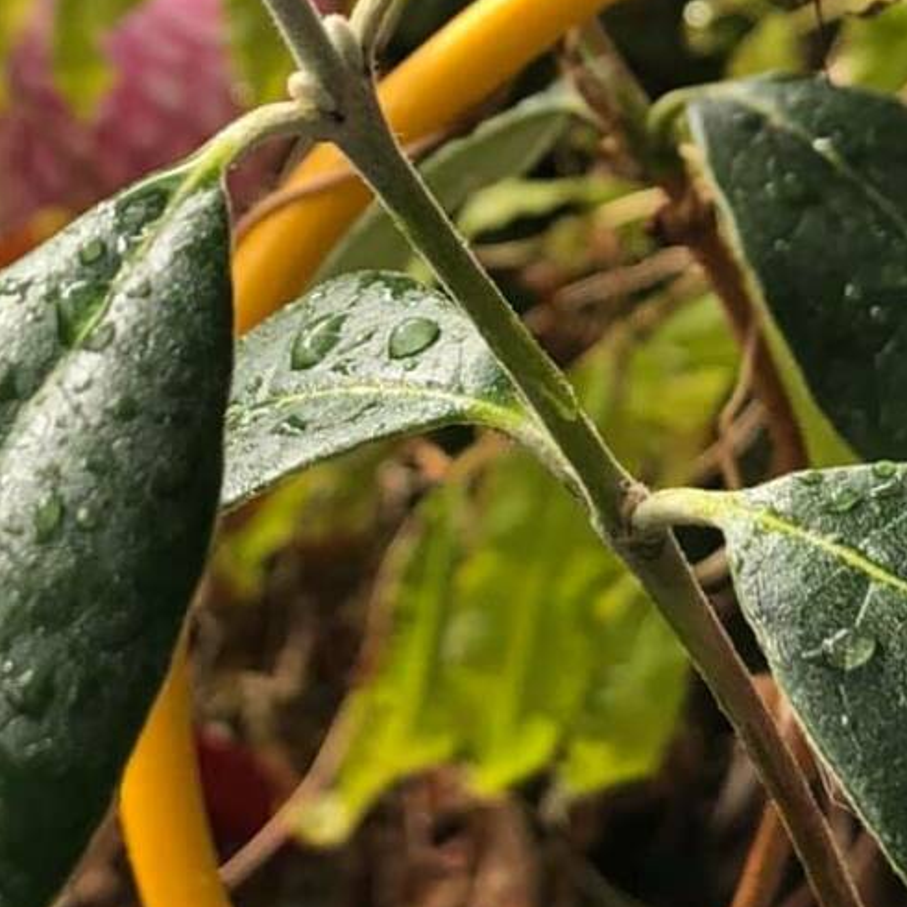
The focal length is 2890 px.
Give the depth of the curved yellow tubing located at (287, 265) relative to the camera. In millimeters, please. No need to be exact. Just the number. 273
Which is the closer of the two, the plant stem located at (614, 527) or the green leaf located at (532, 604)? plant stem
